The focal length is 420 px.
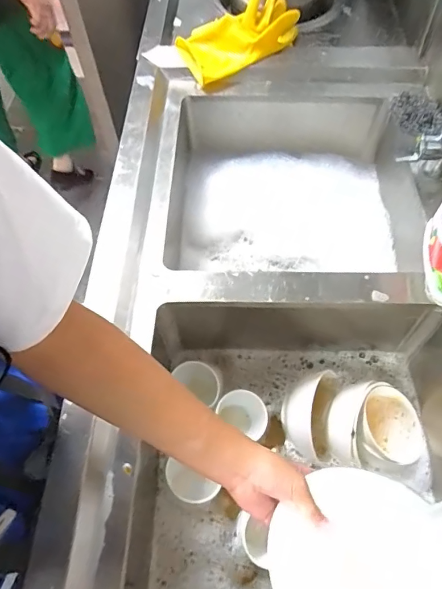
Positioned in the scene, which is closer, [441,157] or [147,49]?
[441,157]

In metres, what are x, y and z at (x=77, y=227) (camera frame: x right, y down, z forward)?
(-0.113, -0.053, 0.346)

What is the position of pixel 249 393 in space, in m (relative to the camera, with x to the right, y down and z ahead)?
(0.047, 0.158, 0.669)

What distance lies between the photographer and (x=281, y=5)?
842 millimetres

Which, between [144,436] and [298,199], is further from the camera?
[298,199]

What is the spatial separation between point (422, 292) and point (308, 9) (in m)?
0.79

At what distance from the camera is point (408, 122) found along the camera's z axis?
28.13 inches

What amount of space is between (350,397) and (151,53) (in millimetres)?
759

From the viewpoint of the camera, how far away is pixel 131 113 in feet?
2.46

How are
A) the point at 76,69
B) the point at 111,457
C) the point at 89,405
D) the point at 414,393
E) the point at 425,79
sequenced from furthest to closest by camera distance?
the point at 76,69
the point at 425,79
the point at 414,393
the point at 111,457
the point at 89,405

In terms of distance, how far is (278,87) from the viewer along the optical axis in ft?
2.63

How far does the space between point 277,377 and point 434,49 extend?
0.67m

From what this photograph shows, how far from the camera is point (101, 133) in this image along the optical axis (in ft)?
5.17

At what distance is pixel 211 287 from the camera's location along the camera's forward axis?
0.59 metres

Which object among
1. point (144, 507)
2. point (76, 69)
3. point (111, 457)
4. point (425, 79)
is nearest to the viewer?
point (111, 457)

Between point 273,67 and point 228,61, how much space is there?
0.286 ft

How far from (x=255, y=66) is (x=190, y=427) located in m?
0.70

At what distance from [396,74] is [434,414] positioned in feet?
2.01

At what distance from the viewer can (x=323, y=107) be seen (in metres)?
0.80

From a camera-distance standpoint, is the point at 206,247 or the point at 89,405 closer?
the point at 89,405

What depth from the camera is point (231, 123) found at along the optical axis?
0.89 metres

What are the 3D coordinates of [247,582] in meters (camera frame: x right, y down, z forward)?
(0.037, 0.385, 0.555)

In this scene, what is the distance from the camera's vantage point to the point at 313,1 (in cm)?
96.5
